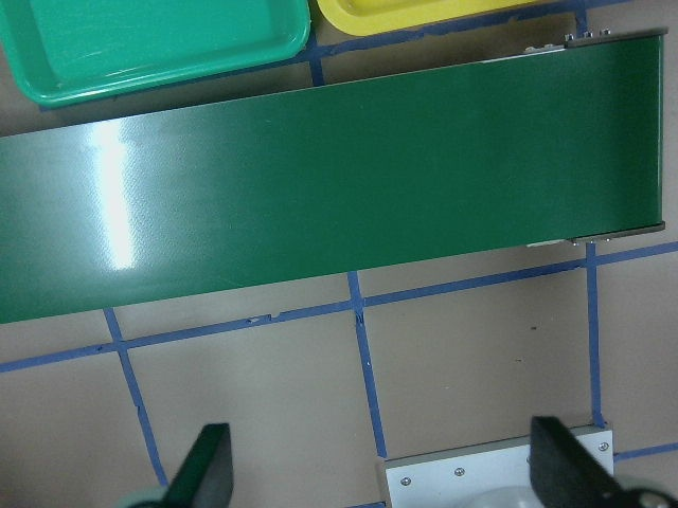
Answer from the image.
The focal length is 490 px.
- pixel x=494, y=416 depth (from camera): 536mm.
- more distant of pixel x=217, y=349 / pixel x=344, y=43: Pixel x=217, y=349.
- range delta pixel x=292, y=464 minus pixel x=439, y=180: 157mm.
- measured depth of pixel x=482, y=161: 386mm.
